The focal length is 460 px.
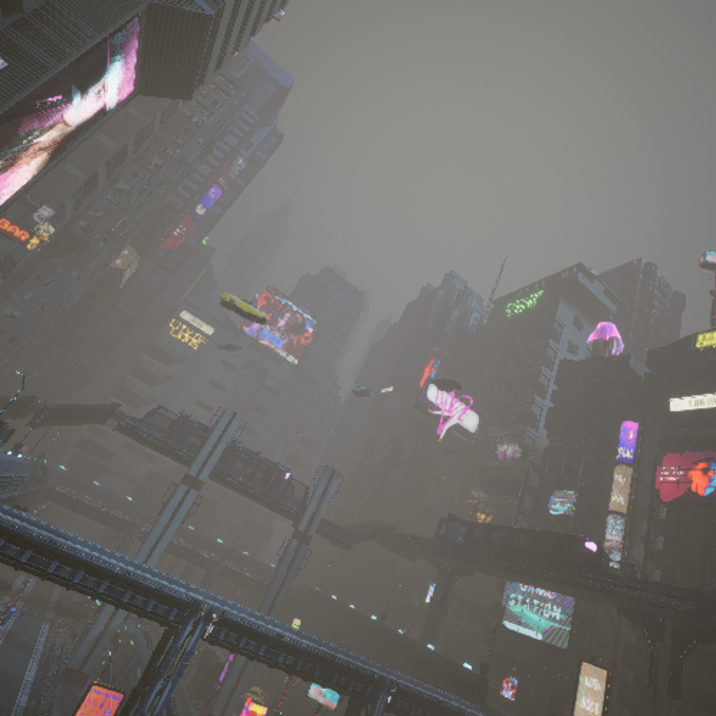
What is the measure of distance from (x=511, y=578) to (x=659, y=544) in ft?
81.5

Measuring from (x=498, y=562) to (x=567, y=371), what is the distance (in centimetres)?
3300

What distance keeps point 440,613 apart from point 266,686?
102 feet

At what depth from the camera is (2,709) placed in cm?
3457

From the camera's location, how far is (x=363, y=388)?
76.9 meters

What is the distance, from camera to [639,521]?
57.3 meters

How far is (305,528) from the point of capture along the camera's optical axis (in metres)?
54.9

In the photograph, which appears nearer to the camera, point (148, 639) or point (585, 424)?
point (148, 639)

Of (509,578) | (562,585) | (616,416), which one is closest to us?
(562,585)

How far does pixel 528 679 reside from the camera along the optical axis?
158ft

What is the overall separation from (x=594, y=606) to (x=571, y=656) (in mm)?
5573

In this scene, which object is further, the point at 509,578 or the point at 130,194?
the point at 130,194

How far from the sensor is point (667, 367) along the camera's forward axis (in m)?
54.8

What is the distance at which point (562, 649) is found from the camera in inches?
1824

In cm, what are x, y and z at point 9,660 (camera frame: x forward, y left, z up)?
(4229, 2955, -2571)

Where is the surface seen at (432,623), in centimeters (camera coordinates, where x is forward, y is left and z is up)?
(5343, -867, -3008)

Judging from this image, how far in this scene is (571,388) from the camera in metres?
65.0

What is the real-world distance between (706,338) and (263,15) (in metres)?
58.9

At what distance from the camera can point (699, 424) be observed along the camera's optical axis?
157 ft

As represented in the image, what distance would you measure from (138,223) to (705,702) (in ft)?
309

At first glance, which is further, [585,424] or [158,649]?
[585,424]

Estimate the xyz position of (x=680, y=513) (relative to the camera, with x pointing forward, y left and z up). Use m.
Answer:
(42.54, -30.67, -14.68)

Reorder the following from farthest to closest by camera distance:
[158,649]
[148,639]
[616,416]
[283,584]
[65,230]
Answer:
[65,230], [616,416], [283,584], [148,639], [158,649]
